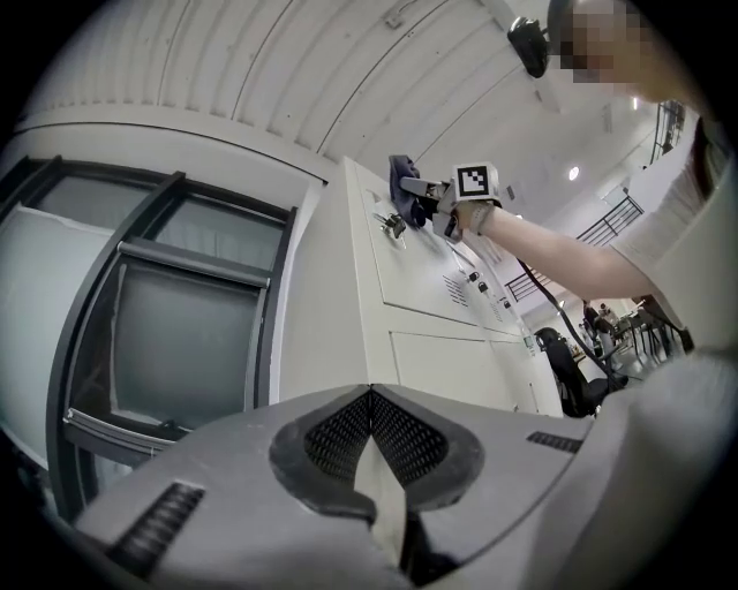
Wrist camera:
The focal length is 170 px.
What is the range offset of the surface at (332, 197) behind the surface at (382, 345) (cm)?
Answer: approximately 20.3 centimeters
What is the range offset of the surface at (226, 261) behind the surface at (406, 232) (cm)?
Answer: approximately 39.5 centimeters
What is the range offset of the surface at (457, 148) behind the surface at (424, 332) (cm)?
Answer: approximately 97.3 centimeters
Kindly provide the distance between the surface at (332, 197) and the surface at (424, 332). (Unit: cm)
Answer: approximately 33.9 centimeters
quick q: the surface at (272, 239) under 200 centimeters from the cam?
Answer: yes
